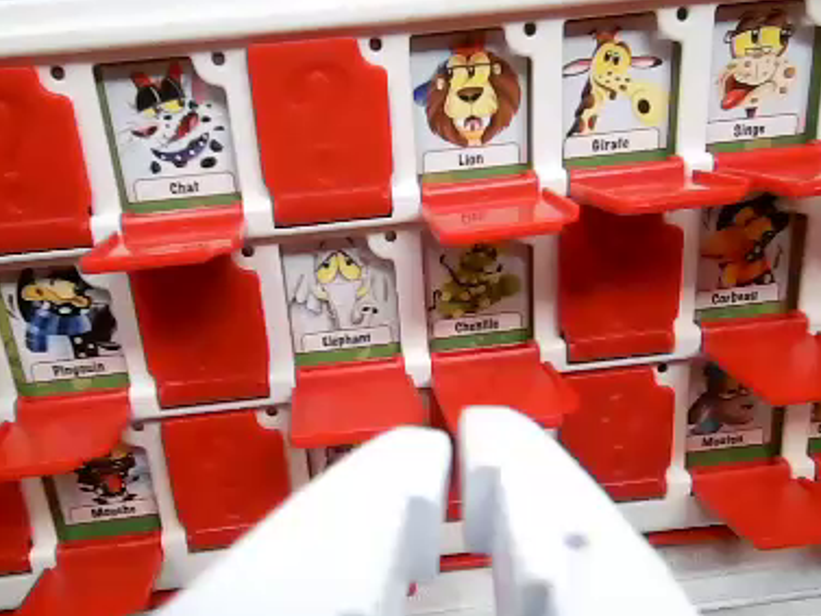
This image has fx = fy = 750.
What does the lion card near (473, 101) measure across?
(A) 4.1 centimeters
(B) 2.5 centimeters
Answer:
B
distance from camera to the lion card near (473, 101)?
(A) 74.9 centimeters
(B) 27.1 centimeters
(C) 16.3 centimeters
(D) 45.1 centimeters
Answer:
C
